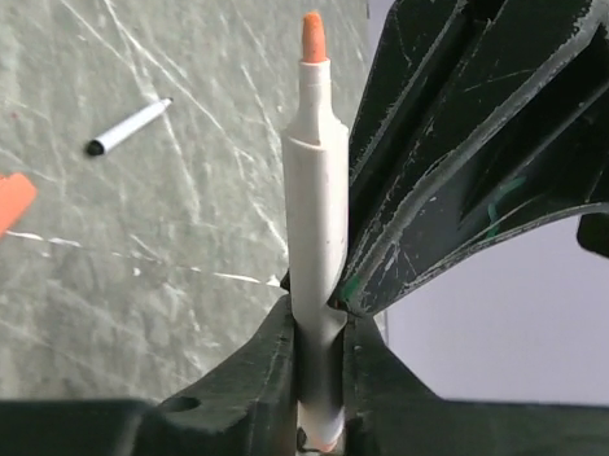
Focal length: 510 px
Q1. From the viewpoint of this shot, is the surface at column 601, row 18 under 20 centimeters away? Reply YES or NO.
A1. YES

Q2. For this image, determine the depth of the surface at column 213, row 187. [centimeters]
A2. Its depth is about 40.6 centimeters.

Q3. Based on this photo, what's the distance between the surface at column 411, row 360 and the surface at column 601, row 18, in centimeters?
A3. I get 68.1 centimeters.

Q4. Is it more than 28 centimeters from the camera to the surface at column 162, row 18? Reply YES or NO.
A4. YES

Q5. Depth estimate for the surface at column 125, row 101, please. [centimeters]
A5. It's roughly 33.8 centimeters from the lens.

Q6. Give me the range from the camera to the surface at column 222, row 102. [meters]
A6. Roughly 0.433 meters from the viewpoint.

